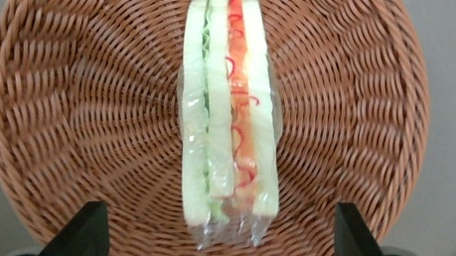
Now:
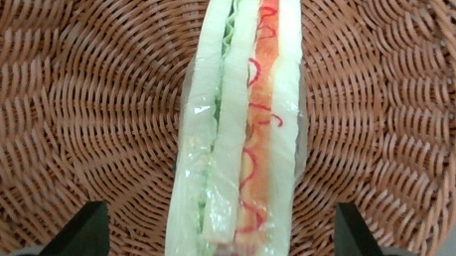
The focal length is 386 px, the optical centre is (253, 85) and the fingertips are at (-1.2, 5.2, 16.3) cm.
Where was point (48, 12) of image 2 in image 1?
[57, 53]
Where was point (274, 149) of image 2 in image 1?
[255, 122]
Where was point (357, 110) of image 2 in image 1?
[327, 87]
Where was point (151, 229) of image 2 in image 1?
[175, 221]
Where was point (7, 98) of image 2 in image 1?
[36, 130]
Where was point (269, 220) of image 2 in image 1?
[259, 174]
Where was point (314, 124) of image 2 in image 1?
[293, 105]
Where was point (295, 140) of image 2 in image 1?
[271, 113]
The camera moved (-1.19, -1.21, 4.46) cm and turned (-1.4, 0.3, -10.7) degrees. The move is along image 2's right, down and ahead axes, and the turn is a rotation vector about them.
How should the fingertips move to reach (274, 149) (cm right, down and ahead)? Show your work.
In image 1: (255, 122)
Lens distortion: small
With the camera's turn undone = (255, 122) rotated by (1.4, -0.3, 10.7) degrees = (247, 112)
Disparity in y = 112 - 149 = -37 px
Pixels from centre = 112 - 85 = 27 px
Depth = (focal length * move down - pixels from centre * move ahead) / disparity = (386 * (-1.21) - 27 * 4.46) / (-37) = (-467.06 - 120.42) / (-37) = -587.48 / (-37) = 15.9 cm
Right of the camera = (x - centre x) * depth / focal length = (274 - 253) * 15.9 / 386 = 0.9 cm
Down from the camera = (y - centre y) * depth / focal length = (149 - 85) * 15.9 / 386 = 2.6 cm
Offset = (right, down, depth) - fingertips = (0.9, 2.6, 15.9) - (-1.2, 5.2, 16.3) = (2.1, -2.6, -0.4) cm
Between the fingers? no
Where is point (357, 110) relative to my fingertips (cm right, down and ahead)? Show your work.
In image 1: (327, 87)
Lens distortion: small
With the camera's turn undone = (327, 87) rotated by (1.4, -0.3, 10.7) degrees = (324, 91)
Disparity in x = 324 - 357 = -33 px
Pixels from centre = 324 - 253 = 71 px
Depth = (focal length * move right - pixels from centre * move ahead) / disparity = (386 * (-1.19) - 71 * 4.46) / (-33) = (-459.34 - 316.66) / (-33) = -776 / (-33) = 23.5 cm
Right of the camera = (x - centre x) * depth / focal length = (357 - 253) * 23.5 / 386 = 6.3 cm
Down from the camera = (y - centre y) * depth / focal length = (110 - 85) * 23.5 / 386 = 1.5 cm
Offset = (right, down, depth) - fingertips = (6.3, 1.5, 23.5) - (-1.2, 5.2, 16.3) = (7.5, -3.7, 7.2) cm
Between the fingers? no
